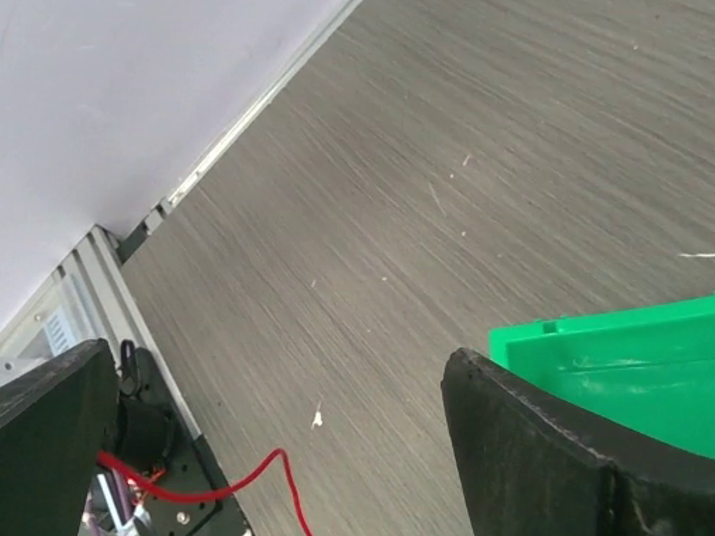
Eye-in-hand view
Q: What's the straight distance from point (522, 466) over to point (185, 372) in millimeters? Answer in JSON.
A: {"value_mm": 521}
Q: Which is the more distant of point (185, 372) and point (629, 255)? Answer in JSON.
A: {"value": "point (185, 372)"}
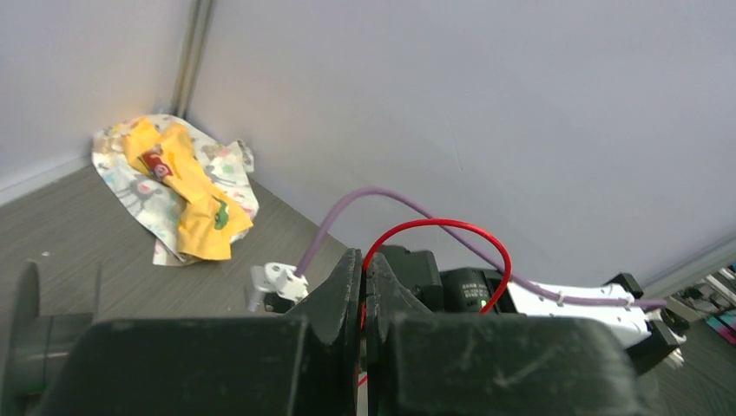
Q: What's the straight distance from point (639, 174) over to point (253, 253) in millimeters? Answer in JSON.
A: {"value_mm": 710}
Q: Which is the more distant of point (253, 253) and point (161, 291)? Answer in JSON.
A: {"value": "point (253, 253)"}
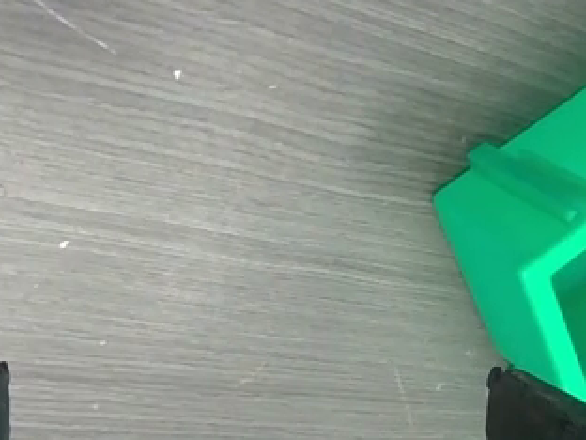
Q: What's the straight distance from point (213, 143) over to point (171, 10) in millimeters? Answer in JSON.
A: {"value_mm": 51}
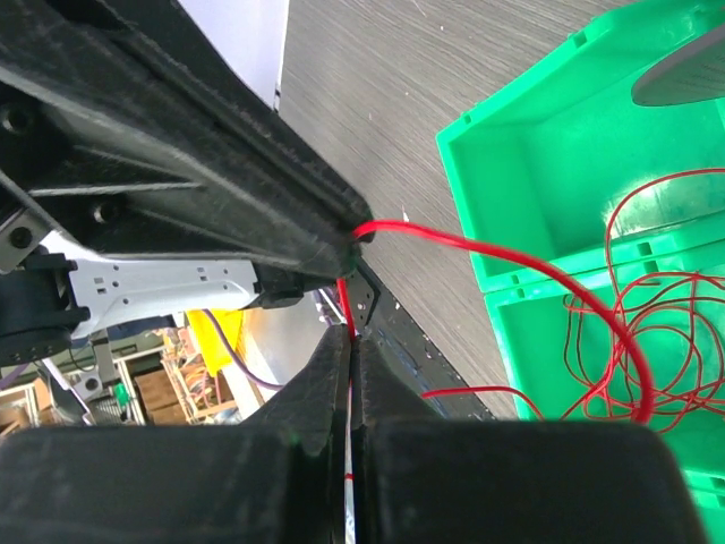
Q: What's the straight distance from point (28, 51) over to point (64, 86) in millimeters? Answer in JSON.
A: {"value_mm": 8}
